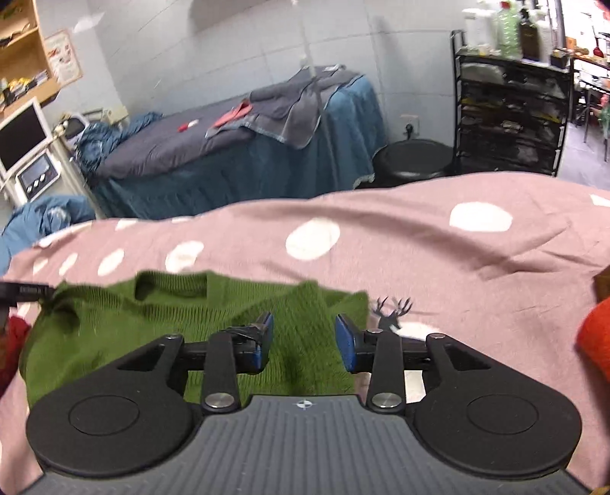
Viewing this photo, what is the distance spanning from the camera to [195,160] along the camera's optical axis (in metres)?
0.901

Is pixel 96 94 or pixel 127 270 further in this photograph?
pixel 96 94

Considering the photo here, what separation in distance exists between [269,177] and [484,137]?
66.5 centimetres

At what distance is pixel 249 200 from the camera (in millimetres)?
934

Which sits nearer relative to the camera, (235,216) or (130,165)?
(235,216)

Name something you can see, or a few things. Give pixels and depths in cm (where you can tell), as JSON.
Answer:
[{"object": "orange garment", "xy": [594, 338]}, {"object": "black shelf cart", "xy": [511, 110], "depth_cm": 56.2}, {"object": "sweater", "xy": [152, 316], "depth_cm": 28.3}, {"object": "black stool", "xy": [415, 160], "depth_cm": 89.3}]

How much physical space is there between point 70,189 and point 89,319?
105.8cm

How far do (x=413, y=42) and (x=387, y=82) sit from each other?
0.788 feet

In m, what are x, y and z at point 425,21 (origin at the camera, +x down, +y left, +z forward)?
(-0.933, -0.473, 0.799)

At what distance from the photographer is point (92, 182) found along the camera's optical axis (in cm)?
129.2

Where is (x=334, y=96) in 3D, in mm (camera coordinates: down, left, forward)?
(-460, -75, 760)

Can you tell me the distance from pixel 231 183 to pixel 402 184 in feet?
1.850

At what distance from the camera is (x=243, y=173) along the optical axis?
0.849 meters

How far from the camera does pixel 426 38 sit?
857 millimetres

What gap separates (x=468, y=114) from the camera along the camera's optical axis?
65.9cm

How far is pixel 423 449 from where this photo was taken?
3.8 cm

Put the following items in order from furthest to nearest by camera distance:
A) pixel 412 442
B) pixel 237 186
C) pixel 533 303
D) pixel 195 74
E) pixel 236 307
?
pixel 195 74 → pixel 237 186 → pixel 236 307 → pixel 533 303 → pixel 412 442

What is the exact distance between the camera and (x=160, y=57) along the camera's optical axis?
1.433 meters
